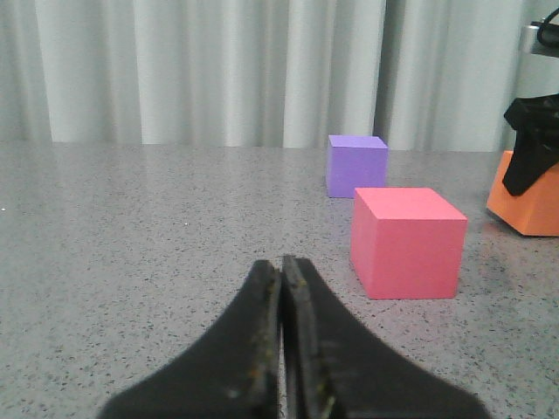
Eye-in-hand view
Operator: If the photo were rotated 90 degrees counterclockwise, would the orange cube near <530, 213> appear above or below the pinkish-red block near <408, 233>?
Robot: above
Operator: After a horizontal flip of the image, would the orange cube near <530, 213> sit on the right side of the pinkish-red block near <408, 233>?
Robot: no
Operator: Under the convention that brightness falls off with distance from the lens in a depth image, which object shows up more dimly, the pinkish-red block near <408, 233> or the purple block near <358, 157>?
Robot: the purple block
